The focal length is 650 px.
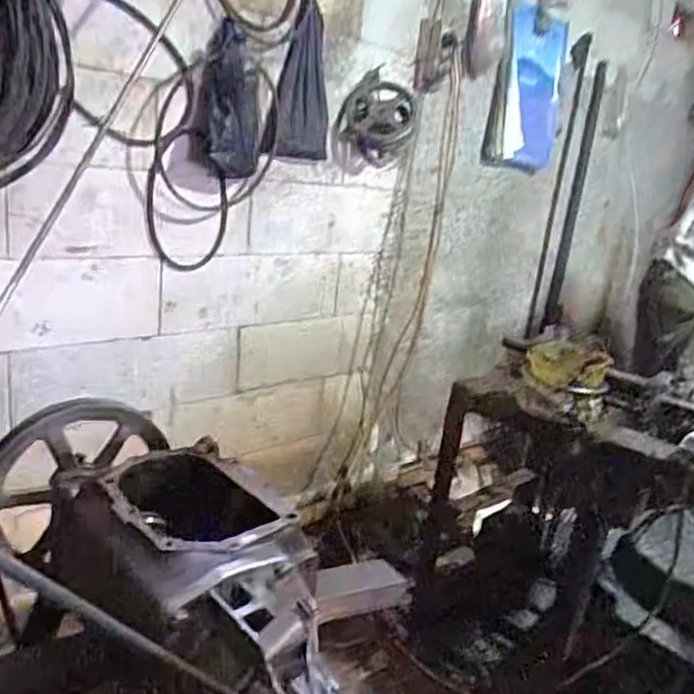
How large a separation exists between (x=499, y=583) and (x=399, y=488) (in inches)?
19.30

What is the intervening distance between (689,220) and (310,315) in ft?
3.706

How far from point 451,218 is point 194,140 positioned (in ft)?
3.209

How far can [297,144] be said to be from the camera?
68.00 inches

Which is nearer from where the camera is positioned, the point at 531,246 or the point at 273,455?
the point at 273,455

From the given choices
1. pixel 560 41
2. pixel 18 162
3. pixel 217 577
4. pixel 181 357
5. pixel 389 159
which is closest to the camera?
pixel 217 577

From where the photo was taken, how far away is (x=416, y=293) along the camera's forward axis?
2.186m

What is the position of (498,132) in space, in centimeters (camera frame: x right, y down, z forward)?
(52.6, -74.4, 227.1)

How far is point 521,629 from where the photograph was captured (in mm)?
1661

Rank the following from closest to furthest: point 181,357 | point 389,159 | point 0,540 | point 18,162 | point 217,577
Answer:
point 217,577 < point 0,540 < point 18,162 < point 181,357 < point 389,159

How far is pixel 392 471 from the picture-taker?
2171 mm

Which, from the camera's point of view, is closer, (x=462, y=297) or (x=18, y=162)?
(x=18, y=162)

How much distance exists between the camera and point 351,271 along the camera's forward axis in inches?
80.40

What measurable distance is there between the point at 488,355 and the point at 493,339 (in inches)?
3.14

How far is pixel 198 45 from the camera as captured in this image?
144.8 cm

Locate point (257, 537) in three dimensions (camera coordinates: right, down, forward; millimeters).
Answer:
(-83, 176, 603)

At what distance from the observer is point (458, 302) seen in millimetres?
2521

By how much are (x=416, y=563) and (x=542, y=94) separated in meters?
1.729

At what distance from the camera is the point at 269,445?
6.794 feet

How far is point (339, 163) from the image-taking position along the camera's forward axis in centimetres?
185.9

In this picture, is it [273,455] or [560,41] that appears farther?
[560,41]

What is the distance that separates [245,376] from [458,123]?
1.044m

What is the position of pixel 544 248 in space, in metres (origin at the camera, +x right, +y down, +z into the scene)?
(0.791, -0.392, 2.616)
